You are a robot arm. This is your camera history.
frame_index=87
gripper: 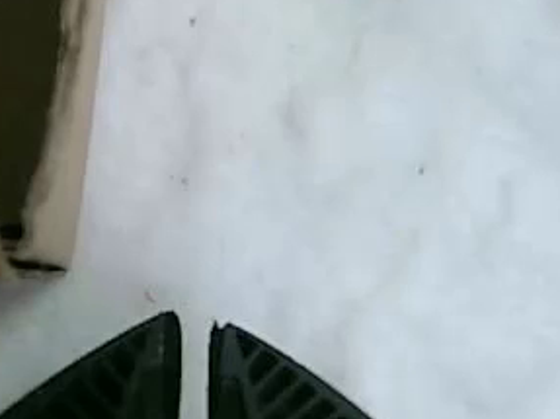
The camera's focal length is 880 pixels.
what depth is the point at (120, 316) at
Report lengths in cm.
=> 13.8cm.
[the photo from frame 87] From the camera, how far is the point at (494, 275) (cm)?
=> 14.6cm.
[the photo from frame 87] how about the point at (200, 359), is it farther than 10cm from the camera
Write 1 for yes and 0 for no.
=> 1
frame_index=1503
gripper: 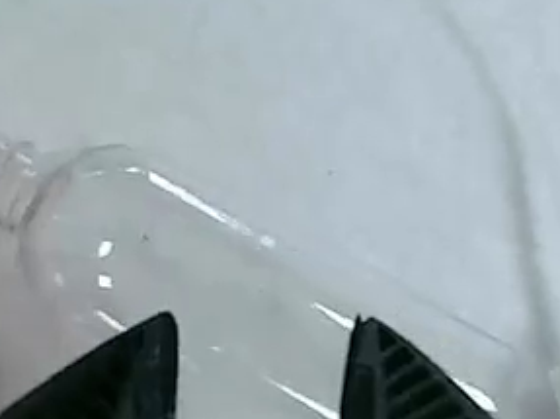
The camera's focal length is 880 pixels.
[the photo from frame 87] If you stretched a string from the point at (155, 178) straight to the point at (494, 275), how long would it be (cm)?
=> 5.7cm.
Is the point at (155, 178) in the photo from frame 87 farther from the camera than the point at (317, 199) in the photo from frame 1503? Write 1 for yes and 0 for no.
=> 0
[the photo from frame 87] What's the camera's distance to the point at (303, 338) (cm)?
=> 14.1cm.
